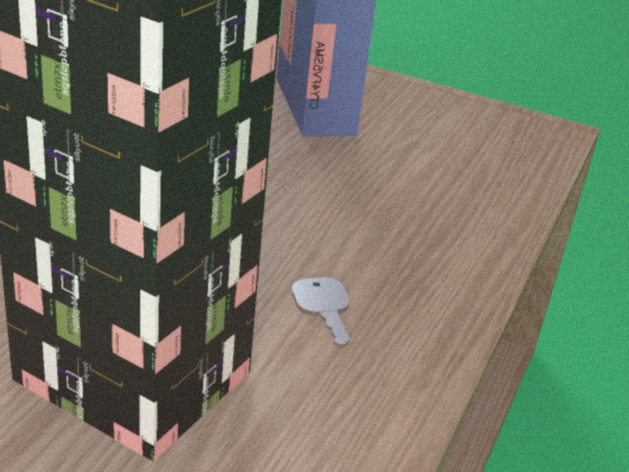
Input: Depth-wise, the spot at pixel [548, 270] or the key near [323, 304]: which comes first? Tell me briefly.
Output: The key near [323, 304] is the nearer one.
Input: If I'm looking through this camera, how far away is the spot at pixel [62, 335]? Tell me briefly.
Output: 38.2 cm.
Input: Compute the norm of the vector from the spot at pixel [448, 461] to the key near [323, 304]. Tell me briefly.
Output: Straight line: 24.6 cm.
